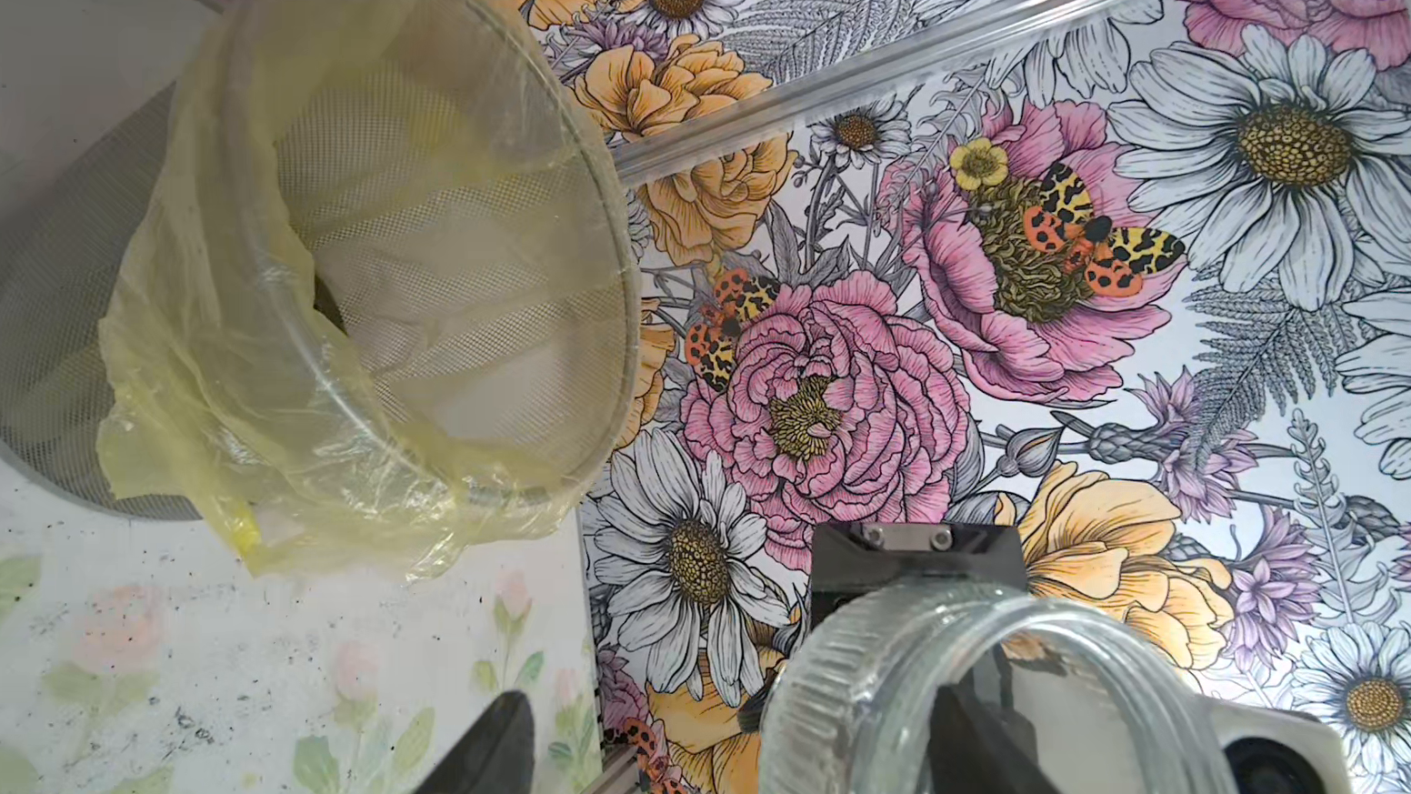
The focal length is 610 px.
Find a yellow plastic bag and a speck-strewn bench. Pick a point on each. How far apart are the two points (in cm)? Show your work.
Yellow plastic bag: at (198, 380), depth: about 19.6 cm
Speck-strewn bench: at (74, 656), depth: about 34.1 cm
Gap across the image: about 24.5 cm
Depth gap = 34.1 - 19.6 = 14.5 cm
Distance = sqrt(gap across the image^2 + depth gap^2) = sqrt(24.5^2 + 14.5^2) = 28.5 cm
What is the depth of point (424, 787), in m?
0.07
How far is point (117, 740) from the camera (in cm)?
35.0
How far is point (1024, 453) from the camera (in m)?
0.68
